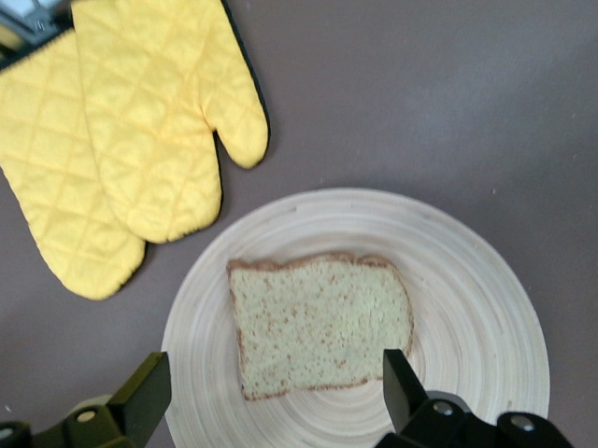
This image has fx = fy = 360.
(1) For the slice to end up at the plate at (478, 350), does it shift right or left?
Solution: right
(2) Is the slice skinnier than 7 cm? (Y/N)
Solution: N
